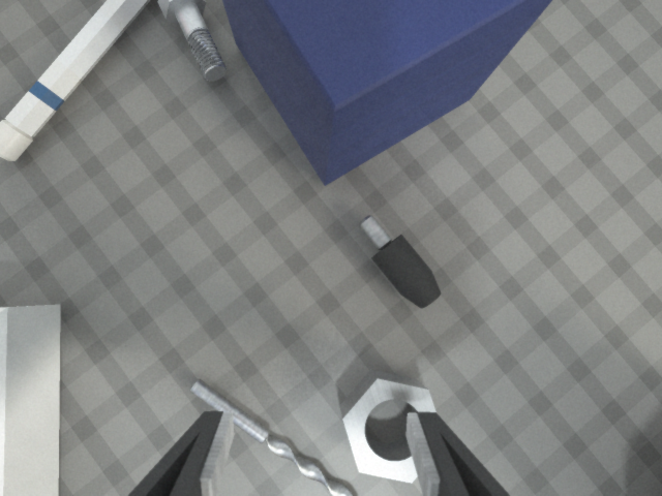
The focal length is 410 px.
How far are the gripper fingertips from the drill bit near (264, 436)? Roughly 2.8 cm.
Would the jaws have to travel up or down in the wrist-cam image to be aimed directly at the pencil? Up.
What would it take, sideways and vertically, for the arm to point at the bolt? Left 4.0 cm; up 10.2 cm.
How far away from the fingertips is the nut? Roughly 1.5 cm.
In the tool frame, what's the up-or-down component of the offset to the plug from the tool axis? Up 3.4 cm.
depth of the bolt Roughly 12.9 cm.
